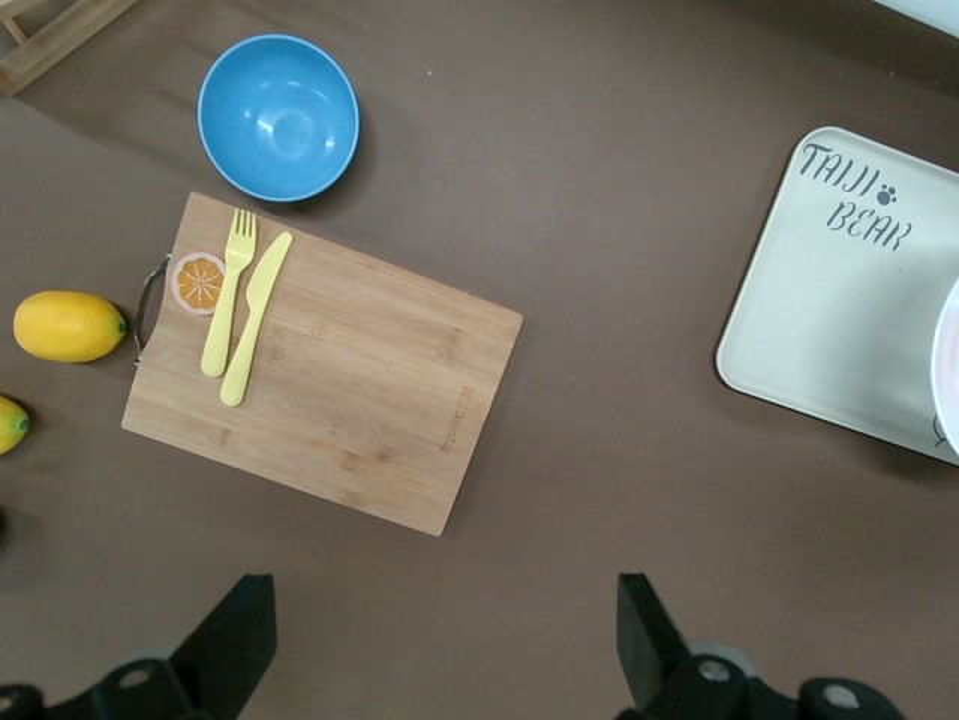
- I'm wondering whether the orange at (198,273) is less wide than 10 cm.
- yep
